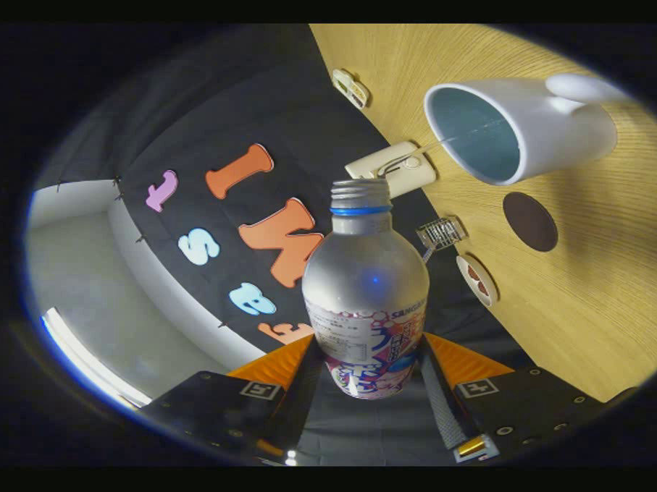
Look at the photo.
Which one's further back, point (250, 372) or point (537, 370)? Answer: point (250, 372)
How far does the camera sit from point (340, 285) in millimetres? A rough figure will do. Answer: 97
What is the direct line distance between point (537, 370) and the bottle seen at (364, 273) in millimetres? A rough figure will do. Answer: 93
